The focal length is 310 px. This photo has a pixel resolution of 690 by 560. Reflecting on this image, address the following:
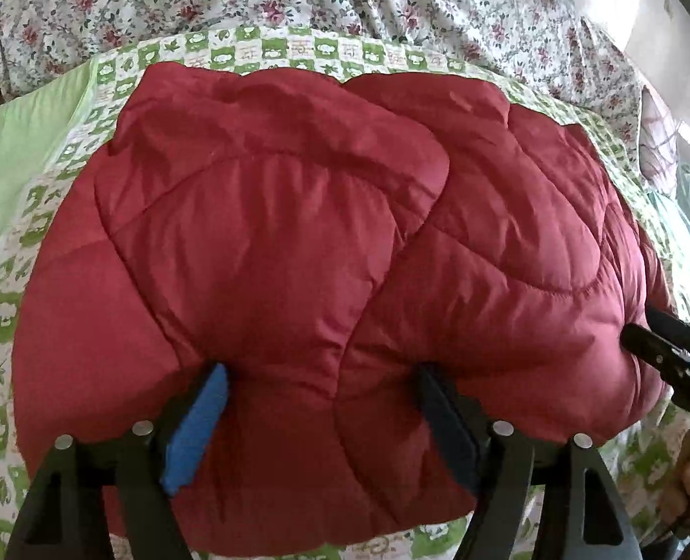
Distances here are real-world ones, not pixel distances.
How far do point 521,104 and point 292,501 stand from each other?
0.65 metres

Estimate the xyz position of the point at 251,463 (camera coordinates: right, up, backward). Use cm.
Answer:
(-3.3, -6.6, -9.1)

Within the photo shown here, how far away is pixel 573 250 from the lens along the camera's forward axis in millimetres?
119

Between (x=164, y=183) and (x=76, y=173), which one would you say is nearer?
(x=164, y=183)

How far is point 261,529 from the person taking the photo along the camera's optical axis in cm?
7.9

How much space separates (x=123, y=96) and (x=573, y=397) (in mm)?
583

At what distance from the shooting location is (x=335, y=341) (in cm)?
10.4

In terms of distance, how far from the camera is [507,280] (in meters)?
0.11

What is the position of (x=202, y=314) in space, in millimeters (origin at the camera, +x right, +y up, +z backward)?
(-52, -13, -103)

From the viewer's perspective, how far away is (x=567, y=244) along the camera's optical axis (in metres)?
0.12

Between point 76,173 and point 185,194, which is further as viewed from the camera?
point 76,173

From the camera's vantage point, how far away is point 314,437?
0.10m

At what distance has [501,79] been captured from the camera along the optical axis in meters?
0.47

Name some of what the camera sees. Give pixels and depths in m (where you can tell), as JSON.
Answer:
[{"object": "plain light green strip", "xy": [1, 160]}, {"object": "padded red jacket", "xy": [313, 234], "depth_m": 0.109}]

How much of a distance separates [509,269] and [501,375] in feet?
0.14

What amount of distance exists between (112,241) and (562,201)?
0.732 feet

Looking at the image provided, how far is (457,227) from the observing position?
117 mm
